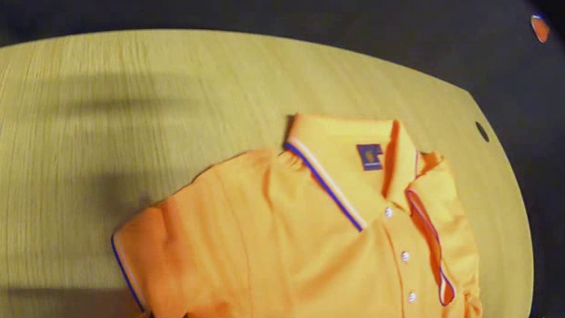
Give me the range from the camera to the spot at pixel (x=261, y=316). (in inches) 6.8
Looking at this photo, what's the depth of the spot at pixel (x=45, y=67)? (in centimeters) 21.1
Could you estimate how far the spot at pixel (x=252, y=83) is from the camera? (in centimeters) 30.1
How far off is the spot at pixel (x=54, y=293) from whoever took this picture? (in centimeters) 12.4
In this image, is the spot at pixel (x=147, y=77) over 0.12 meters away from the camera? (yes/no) Yes
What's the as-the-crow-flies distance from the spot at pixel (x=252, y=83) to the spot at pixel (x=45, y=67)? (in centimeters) 21.8
